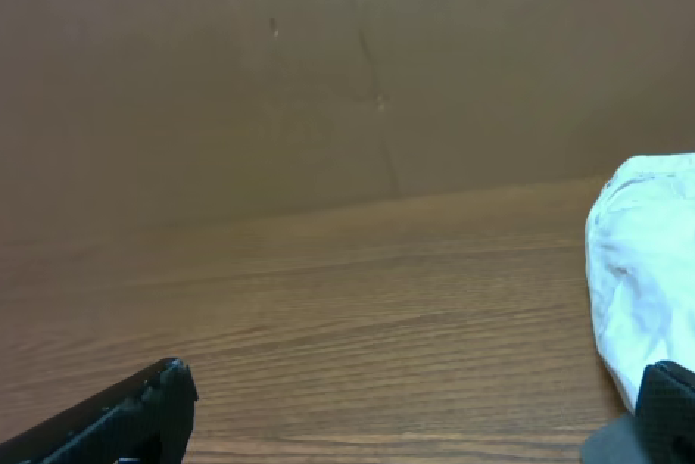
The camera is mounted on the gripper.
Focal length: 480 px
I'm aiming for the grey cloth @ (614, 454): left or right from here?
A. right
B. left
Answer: A
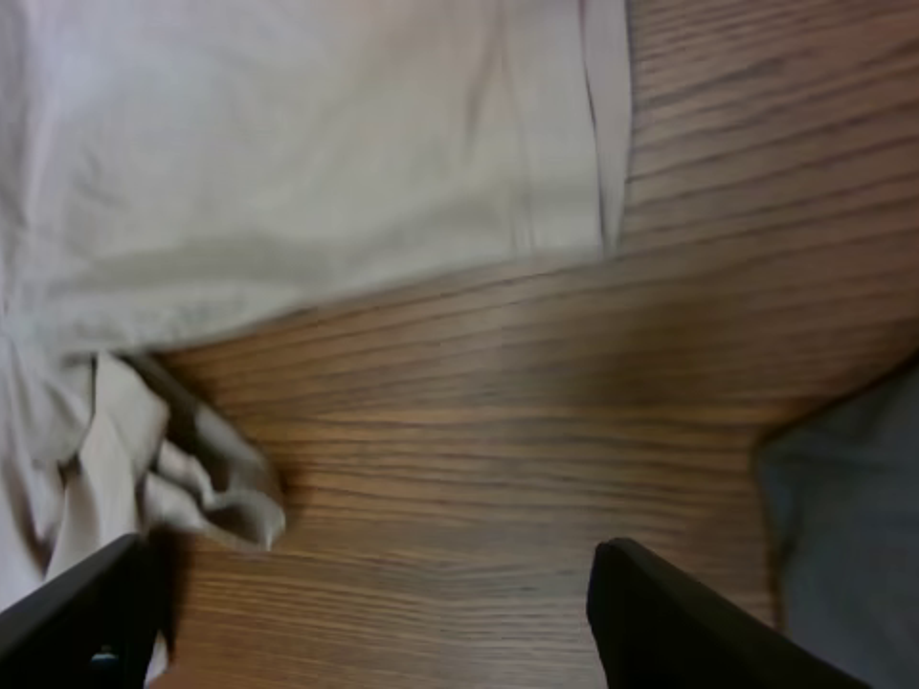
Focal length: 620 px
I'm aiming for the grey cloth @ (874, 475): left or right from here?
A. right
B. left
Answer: A
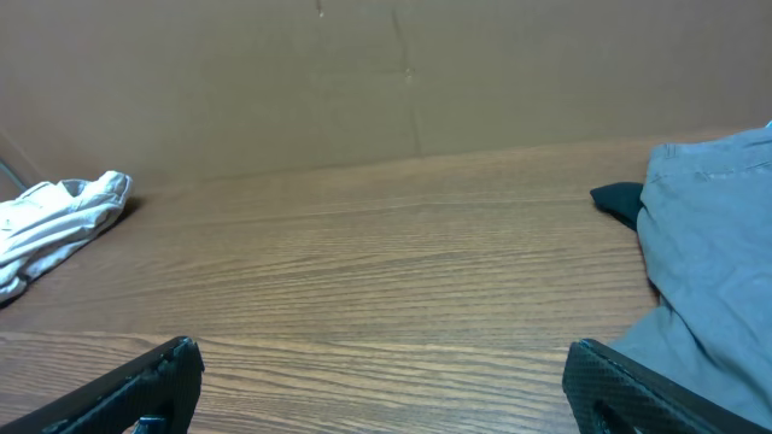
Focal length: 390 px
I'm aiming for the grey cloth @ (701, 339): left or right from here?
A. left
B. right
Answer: B
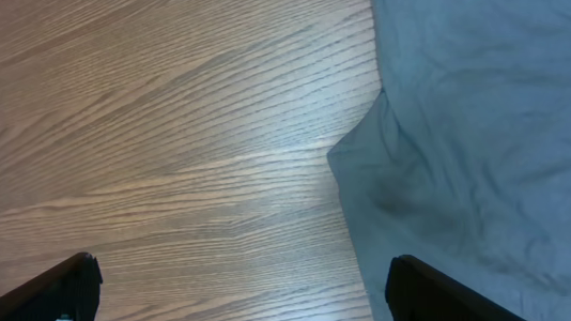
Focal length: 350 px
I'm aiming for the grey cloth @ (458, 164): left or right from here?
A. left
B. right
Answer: B
